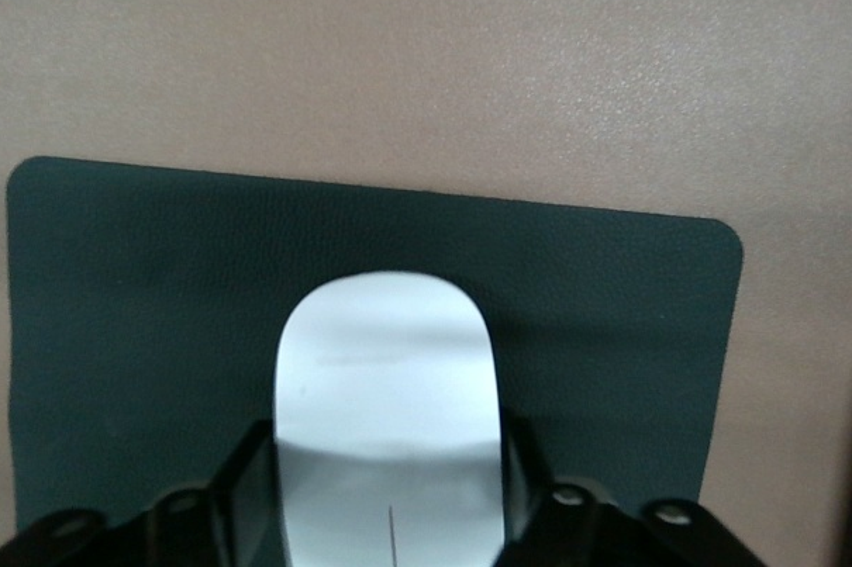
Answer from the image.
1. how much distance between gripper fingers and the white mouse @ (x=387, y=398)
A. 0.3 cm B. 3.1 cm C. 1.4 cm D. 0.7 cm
B
